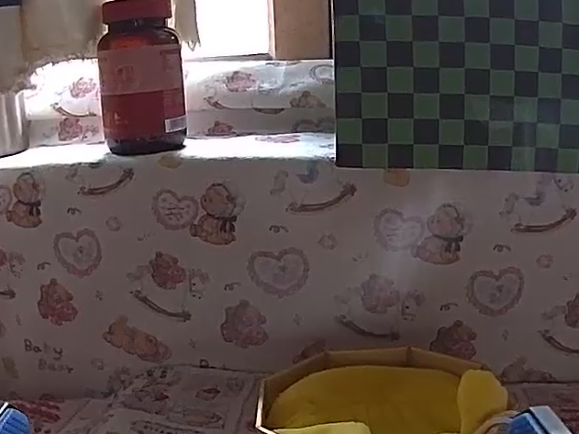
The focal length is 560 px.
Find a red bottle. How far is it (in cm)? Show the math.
Pixel: (141, 80)
Edges: (99, 78), (182, 72)
Apparent size = √((182 - 99)² + (78 - 72)²) = 83 px
Actual size ≈ 5.4 cm
Distance = focal length · actual size / apparent size = 560 · 5.4 / 83 = 36.4 cm
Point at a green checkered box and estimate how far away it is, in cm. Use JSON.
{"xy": [484, 43], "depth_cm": 25.5}
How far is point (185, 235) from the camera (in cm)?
34.4
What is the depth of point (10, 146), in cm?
40.9
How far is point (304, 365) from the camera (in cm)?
30.1
